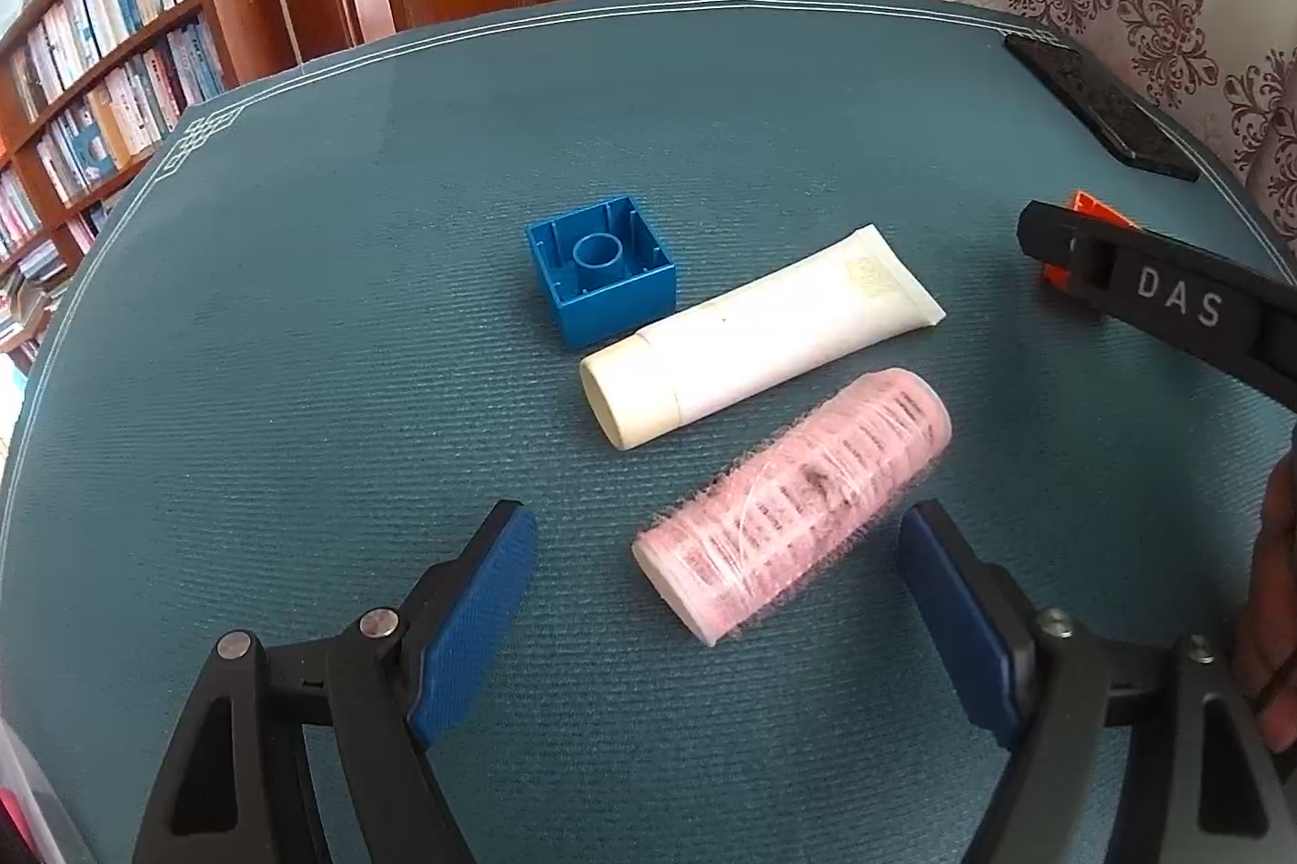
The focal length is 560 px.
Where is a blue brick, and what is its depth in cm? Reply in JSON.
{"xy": [603, 268], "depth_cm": 13.8}
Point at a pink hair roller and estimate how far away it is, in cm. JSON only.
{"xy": [792, 507], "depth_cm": 10.2}
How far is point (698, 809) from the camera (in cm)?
8.5
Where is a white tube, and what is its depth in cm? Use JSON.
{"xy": [760, 335], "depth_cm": 13.0}
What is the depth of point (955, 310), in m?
0.16
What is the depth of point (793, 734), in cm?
9.5
